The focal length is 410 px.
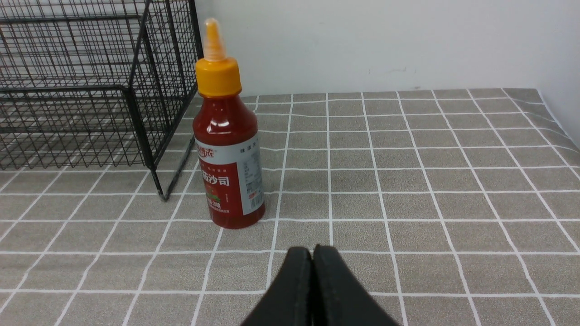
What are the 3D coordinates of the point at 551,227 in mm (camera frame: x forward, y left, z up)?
(353, -216, -48)

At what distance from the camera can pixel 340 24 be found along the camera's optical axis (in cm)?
53.4

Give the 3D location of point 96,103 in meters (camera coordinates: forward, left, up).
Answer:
(0.555, 0.272, 0.090)

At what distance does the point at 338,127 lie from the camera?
508 mm

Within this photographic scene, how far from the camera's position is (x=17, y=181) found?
1.446 ft

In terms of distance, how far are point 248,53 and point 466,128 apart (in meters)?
0.298

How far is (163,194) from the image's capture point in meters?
0.410

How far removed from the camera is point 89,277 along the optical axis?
1.077 feet

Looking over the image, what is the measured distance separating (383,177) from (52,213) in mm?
325

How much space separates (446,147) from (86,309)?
38.0 cm

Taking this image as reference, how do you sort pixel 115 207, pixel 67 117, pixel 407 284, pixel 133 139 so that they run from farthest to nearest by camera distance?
pixel 67 117
pixel 133 139
pixel 115 207
pixel 407 284

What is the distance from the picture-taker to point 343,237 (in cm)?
35.2

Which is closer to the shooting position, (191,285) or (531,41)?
(191,285)

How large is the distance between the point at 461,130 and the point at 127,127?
1.359 feet

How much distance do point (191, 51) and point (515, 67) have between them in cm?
43.1

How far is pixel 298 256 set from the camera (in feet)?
0.347

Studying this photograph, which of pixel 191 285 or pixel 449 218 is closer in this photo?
pixel 191 285

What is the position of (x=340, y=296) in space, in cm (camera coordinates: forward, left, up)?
(8.6, -0.9, -2.6)

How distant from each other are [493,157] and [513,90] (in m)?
0.182

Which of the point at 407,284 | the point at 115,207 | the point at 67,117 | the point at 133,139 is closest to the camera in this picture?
the point at 407,284

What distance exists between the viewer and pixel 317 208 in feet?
1.261

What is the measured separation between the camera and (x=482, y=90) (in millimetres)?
574

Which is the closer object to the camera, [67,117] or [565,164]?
[565,164]
